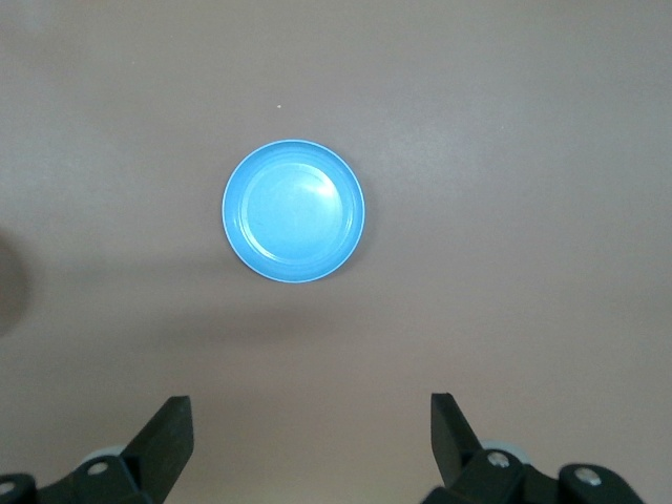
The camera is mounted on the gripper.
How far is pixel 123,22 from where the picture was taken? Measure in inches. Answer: Roughly 21.7 inches.
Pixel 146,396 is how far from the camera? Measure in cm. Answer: It's roughly 62.1 centimeters from the lens.
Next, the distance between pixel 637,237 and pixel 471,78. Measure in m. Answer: My estimate is 0.338 meters.
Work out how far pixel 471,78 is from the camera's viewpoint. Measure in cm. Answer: 56.1 centimeters.
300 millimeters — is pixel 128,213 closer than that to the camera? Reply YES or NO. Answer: NO
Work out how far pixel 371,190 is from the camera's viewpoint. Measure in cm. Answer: Depth: 58.2 centimeters.
